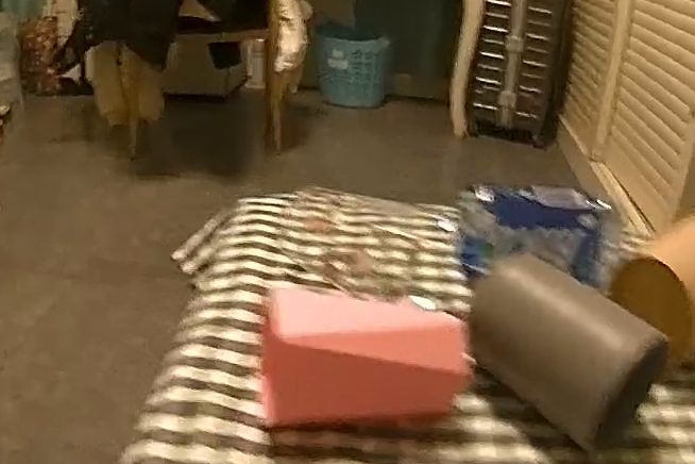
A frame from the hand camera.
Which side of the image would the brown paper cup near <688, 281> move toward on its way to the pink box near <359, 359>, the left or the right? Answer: left
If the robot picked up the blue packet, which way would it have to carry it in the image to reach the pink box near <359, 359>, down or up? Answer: down
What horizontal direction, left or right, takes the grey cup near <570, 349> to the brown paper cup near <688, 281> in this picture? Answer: right
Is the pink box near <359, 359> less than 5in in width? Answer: yes
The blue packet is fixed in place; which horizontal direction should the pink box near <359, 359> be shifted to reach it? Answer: right
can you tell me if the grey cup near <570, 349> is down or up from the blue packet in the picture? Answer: down
